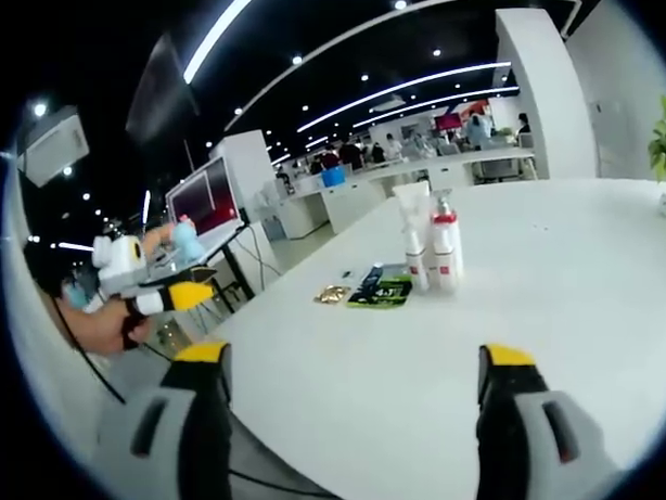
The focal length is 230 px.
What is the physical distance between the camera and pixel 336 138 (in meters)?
5.23

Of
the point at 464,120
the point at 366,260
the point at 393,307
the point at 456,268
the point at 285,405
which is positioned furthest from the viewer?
the point at 464,120

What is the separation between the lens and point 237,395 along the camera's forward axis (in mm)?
281

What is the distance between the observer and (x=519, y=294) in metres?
0.26

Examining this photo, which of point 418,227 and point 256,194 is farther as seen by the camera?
point 256,194

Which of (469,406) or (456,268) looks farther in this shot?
(456,268)

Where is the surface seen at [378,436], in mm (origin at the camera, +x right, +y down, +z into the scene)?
(41, 194, 173)

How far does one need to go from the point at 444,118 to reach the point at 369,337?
5.30 metres

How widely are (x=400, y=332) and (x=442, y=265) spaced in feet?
0.40

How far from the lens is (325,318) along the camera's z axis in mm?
409

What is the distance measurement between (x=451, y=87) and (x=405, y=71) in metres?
1.84

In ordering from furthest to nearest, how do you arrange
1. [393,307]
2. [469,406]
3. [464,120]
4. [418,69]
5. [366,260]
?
[464,120], [418,69], [366,260], [393,307], [469,406]

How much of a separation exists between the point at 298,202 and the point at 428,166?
2.38 meters

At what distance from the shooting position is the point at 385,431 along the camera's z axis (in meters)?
0.18

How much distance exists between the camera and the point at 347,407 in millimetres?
221

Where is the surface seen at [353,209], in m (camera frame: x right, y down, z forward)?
(0.270, -0.544, 3.037)

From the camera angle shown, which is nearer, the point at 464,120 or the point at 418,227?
the point at 418,227

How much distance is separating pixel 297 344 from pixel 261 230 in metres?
1.91

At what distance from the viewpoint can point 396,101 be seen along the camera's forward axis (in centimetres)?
455.3

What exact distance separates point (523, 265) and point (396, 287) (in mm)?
255

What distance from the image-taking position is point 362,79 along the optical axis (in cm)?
347.5

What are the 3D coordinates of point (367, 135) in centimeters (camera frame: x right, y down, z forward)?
(82.2, -291.3, 518.8)

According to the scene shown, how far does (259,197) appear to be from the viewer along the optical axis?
434.6 centimetres
